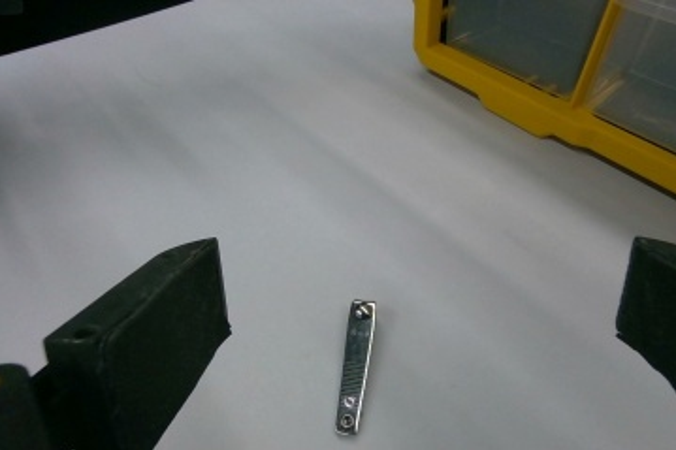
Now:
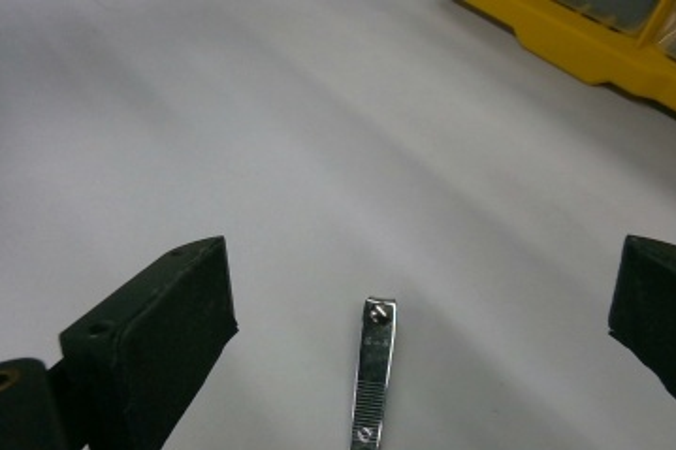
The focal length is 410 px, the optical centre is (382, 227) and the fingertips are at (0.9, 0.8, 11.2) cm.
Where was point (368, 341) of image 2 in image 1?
[353, 332]
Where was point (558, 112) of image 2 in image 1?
[512, 159]
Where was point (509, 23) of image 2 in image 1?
[474, 91]
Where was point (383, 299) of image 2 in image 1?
[365, 301]
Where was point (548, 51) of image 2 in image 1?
[505, 112]
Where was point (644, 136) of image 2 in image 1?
[582, 177]
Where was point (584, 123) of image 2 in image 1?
[533, 167]
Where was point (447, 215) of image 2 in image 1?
[419, 239]
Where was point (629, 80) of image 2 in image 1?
[567, 133]
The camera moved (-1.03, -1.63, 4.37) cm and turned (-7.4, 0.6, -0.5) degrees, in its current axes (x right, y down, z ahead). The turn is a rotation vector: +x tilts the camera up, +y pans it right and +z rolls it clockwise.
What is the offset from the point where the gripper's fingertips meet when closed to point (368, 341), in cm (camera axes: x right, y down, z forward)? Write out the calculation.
Match in image 1: (353, 332)
Lens distortion: small
Without the rotation = (353, 332) rotated by (7.4, -0.6, 0.5) degrees = (349, 277)
Shift in y = 277 - 341 = -64 px
Pixels from centre = 277 - 227 = 50 px
Depth = (focal length × move down - pixels from centre × move ahead) / shift = (410 × (-1.63) - 50 × 4.37) / (-64) = (-668.3 - 218.5) / (-64) = -886.8 / (-64) = 13.9 cm
Right of the camera = (x - centre x) × depth / focal length = (368 - 382) × 13.9 / 410 = -0.5 cm
Down from the camera = (y - centre y) × depth / focal length = (341 - 227) × 13.9 / 410 = 3.9 cm
From the fingertips = (right, down, depth) - fingertips = (-0.5, 3.9, 13.9) - (0.9, 0.8, 11.2) = (-1.4, 3.1, 2.7) cm
Would the fingertips close on that exact spot? no
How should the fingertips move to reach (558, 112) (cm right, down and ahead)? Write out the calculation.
Match in image 1: (512, 159)
Lens distortion: small
Without the rotation = (512, 159) rotated by (7.4, -0.6, 0.5) degrees = (512, 105)
Shift in x = 512 - 558 = -46 px
Pixels from centre = 512 - 382 = 130 px
Depth = (focal length × move right - pixels from centre × move ahead) / shift = (410 × (-1.03) - 130 × 4.37) / (-46) = (-422.3 - 568.1) / (-46) = -990.4 / (-46) = 21.5 cm
Right of the camera = (x - centre x) × depth / focal length = (558 - 382) × 21.5 / 410 = 9.2 cm
Down from the camera = (y - centre y) × depth / focal length = (112 - 227) × 21.5 / 410 = -6.0 cm
From the fingertips = (right, down, depth) - fingertips = (9.2, -6.0, 21.5) - (0.9, 0.8, 11.2) = (8.3, -6.8, 10.3) cm
Would the fingertips close on that exact spot? no
